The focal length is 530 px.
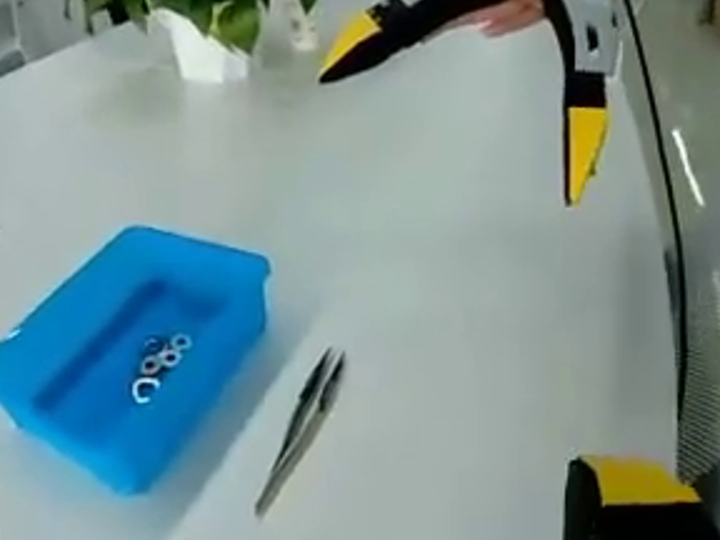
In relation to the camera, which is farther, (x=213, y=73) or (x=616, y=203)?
(x=213, y=73)

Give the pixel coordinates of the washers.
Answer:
(161, 358)

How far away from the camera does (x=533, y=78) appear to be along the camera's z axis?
74.6cm

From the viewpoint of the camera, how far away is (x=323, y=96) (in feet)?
2.244

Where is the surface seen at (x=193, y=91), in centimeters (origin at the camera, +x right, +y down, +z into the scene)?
(-24.2, -26.5, 72.2)

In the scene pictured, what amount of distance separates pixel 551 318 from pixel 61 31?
315.8cm

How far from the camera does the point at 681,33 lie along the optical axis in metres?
3.831

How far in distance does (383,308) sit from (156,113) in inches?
18.59

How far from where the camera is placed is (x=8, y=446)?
26.2 centimetres

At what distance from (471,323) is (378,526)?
0.522 feet

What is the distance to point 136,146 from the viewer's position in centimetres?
57.8

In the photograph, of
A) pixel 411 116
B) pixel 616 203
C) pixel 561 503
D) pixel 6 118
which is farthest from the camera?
pixel 6 118

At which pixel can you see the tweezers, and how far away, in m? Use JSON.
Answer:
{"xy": [301, 426], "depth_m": 0.294}

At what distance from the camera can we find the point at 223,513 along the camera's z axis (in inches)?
9.78

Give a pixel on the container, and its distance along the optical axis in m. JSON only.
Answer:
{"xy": [68, 406], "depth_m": 0.290}

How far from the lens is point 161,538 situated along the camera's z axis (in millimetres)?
233

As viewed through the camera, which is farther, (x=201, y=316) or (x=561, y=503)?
(x=201, y=316)

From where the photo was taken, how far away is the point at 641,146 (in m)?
0.570

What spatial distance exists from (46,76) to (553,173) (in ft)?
3.039

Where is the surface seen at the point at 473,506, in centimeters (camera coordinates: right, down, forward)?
(6.3, 12.4, 25.5)
